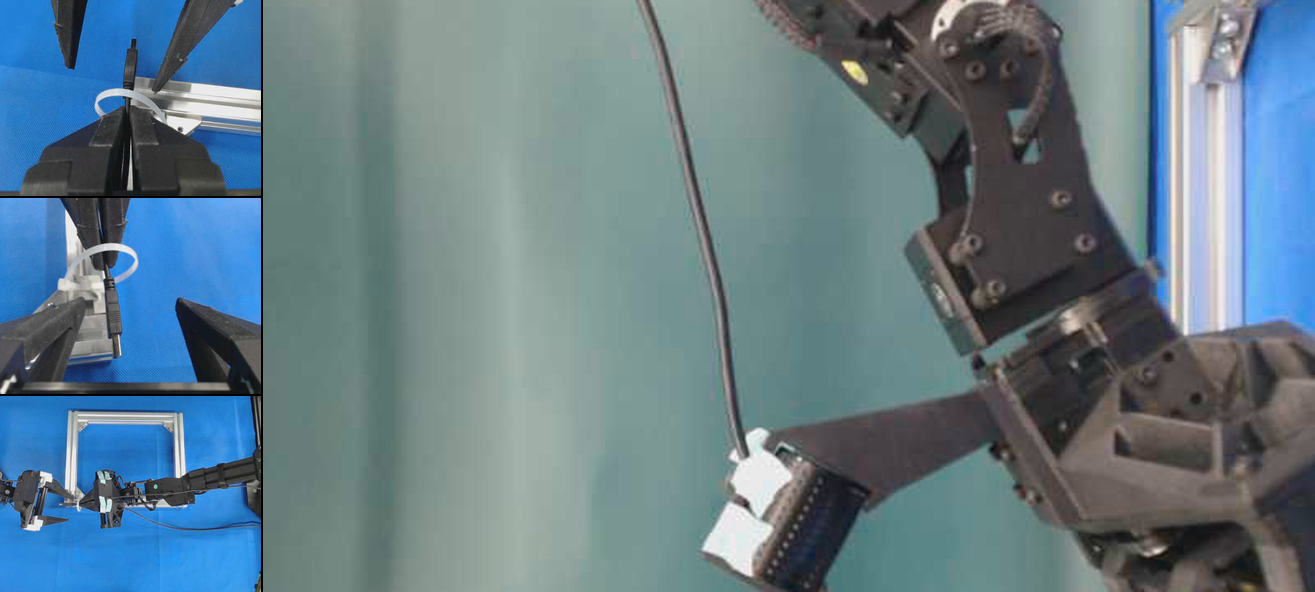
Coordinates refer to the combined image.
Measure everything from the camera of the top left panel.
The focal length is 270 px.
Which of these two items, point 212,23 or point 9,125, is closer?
point 212,23

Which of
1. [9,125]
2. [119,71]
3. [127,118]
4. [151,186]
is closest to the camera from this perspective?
[151,186]

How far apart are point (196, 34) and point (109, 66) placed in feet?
0.479

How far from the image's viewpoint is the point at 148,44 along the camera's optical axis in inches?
10.82

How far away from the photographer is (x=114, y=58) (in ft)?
0.866

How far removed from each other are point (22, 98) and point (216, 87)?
16.8 cm

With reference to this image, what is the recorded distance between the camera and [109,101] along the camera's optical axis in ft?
0.786

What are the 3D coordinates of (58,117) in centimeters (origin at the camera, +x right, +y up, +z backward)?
(-6.1, -1.4, -23.0)

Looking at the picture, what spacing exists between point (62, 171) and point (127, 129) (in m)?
0.069

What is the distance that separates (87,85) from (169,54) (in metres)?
0.127

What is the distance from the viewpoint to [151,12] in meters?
0.298

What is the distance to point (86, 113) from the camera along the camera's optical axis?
23.3 centimetres

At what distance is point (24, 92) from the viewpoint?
240 mm

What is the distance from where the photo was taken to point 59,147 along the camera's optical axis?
90 mm

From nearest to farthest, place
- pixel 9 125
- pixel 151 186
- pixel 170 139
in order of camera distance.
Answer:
pixel 151 186 → pixel 170 139 → pixel 9 125

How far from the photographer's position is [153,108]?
0.156 m

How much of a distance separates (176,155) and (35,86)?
0.191m

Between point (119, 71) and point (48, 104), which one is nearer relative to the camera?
point (48, 104)

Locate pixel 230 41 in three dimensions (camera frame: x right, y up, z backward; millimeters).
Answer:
(109, 64, -282)

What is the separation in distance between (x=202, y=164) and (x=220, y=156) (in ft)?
0.500

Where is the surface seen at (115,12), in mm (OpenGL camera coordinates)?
(-15, 100, -295)

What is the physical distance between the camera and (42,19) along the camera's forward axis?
28.5cm

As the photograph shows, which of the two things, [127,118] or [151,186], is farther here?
[127,118]
